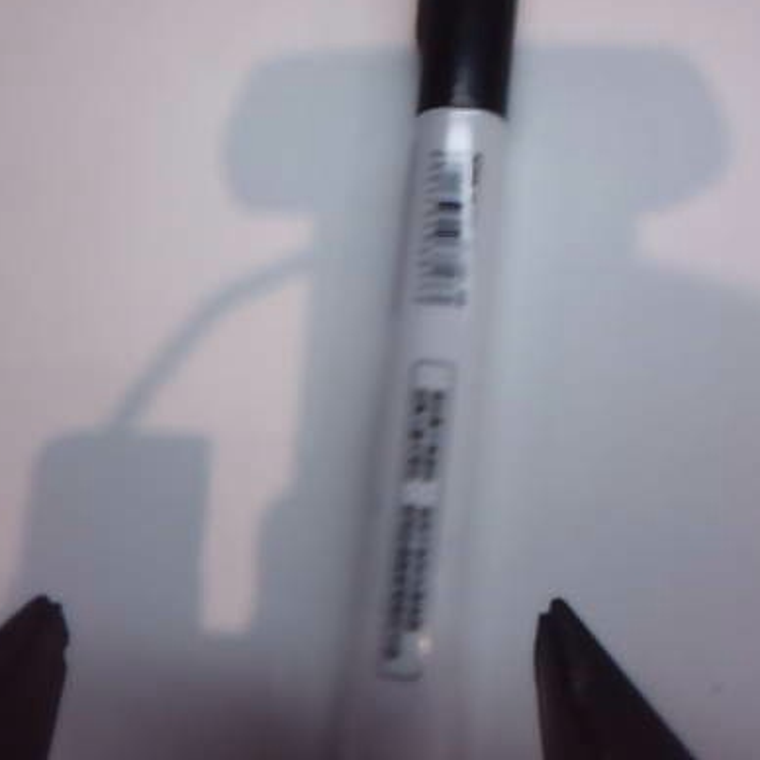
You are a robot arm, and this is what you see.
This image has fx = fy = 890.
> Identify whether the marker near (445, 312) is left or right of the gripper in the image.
Right.
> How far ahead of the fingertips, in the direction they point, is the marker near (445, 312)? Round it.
Approx. 5 centimetres.
